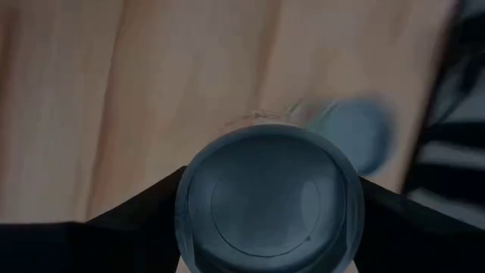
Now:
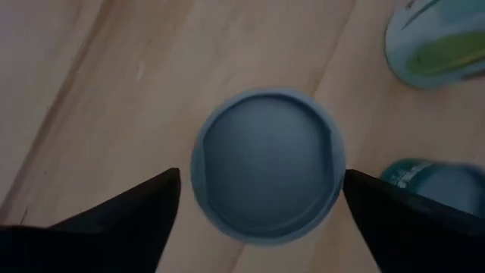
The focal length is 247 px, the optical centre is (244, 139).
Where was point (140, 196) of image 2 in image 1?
on the gripper
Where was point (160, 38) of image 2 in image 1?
[135, 170]
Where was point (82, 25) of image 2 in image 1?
[83, 178]
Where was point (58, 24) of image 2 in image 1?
[69, 182]
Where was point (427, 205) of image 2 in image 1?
on the gripper
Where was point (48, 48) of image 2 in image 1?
[68, 198]
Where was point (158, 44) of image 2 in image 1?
[134, 174]
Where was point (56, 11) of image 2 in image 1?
[65, 175]
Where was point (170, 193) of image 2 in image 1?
on the gripper
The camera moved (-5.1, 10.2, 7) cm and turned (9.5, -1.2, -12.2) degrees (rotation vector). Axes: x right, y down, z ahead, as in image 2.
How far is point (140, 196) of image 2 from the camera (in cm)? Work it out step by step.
Match in image 1: it moves with the camera, so can't triangulate
Depth by eye ≈ 7.5 cm
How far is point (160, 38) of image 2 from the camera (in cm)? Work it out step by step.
Match in image 1: (135, 170)
Lens distortion: small
With the camera's turn undone = (135, 170) rotated by (-9.5, 1.2, 12.2) degrees = (130, 188)
Disparity in y = 188 − 38 = 150 px
Pixels from centre = 188 − 139 = 49 px
Depth = (focal length × move down − pixels from centre × move ahead) ÷ disparity = (247 × 10.2 − 49 × 7) ÷ 150 = (2519.4 − 343) ÷ 150 = 2176.4 ÷ 150 = 14.5 cm
